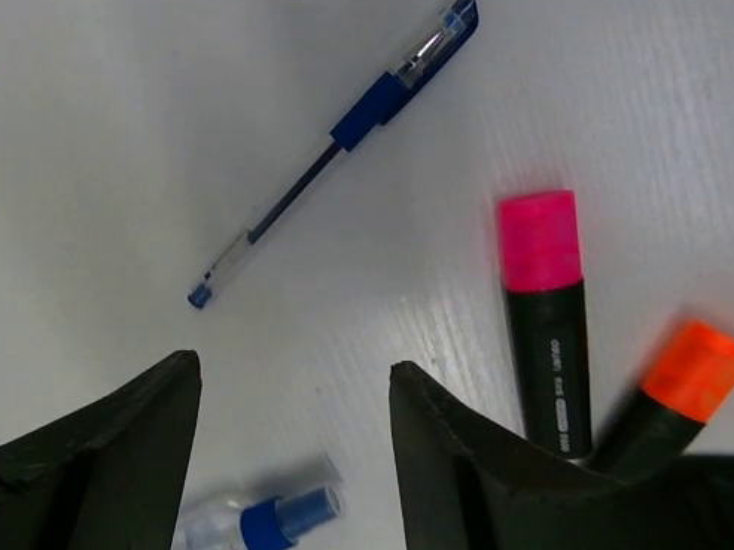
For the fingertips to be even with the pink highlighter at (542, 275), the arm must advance 58 millimeters.
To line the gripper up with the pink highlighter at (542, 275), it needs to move 86 millimeters right.
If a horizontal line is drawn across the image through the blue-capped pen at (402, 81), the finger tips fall below it.
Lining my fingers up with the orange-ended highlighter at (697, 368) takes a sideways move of 147 millimeters right.
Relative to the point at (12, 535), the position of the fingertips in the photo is higher.
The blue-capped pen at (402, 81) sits 114 millimeters from the gripper's fingertips.
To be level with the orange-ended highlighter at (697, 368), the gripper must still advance 37 millimeters.
